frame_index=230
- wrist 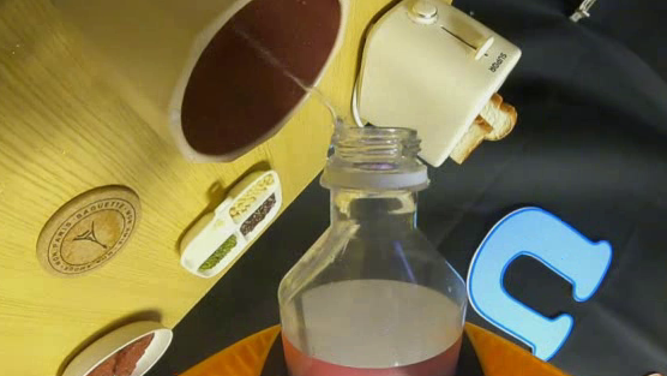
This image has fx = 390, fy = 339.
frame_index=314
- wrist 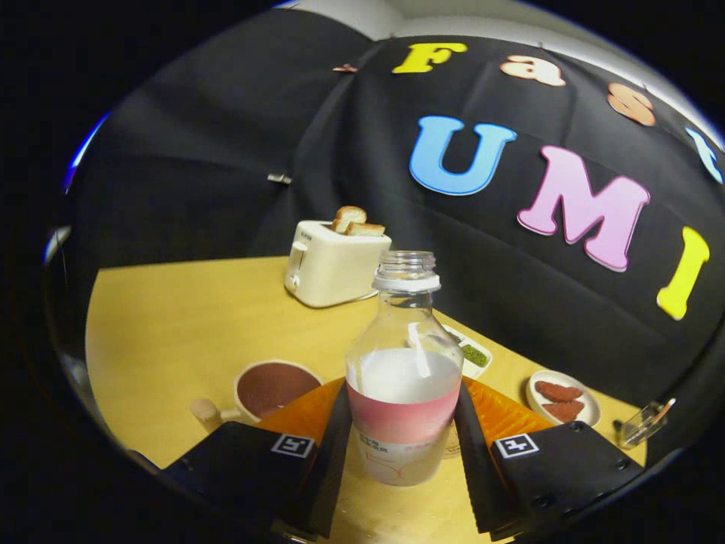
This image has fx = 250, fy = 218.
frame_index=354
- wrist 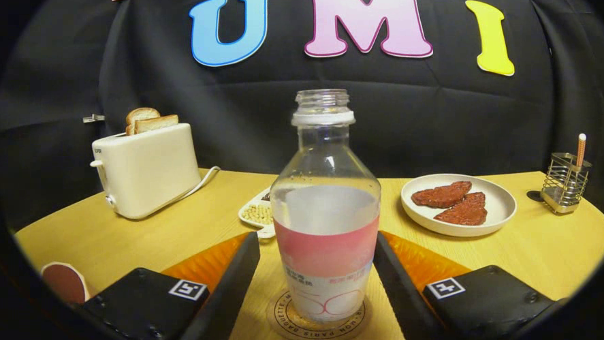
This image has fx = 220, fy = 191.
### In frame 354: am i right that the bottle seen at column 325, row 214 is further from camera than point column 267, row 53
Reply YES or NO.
NO

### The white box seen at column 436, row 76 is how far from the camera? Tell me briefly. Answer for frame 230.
Roughly 40.5 centimeters.

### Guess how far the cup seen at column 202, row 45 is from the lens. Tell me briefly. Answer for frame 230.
Somewhere near 7.9 centimeters.

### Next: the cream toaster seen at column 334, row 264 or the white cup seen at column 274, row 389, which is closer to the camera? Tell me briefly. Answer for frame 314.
The white cup, it seems.

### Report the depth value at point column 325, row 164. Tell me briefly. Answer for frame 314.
I'd say 100.9 centimeters.

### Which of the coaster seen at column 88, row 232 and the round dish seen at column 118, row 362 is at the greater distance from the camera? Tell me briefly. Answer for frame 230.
Looks like the round dish.

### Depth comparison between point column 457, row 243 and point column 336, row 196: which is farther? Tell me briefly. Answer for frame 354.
I'd go with point column 457, row 243.

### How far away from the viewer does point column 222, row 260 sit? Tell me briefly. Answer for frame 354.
Roughly 11.2 centimeters from the viewpoint.

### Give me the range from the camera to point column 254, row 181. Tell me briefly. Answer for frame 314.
About 94.9 centimeters.

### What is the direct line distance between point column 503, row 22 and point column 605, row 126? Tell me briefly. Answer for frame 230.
About 43.4 centimeters.

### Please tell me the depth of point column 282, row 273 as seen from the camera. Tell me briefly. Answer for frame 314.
Depth: 66.9 centimeters.

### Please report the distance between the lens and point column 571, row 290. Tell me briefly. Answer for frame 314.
Estimated at 47.8 centimeters.

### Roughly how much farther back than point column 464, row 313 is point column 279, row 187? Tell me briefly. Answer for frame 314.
35.2 centimeters farther.

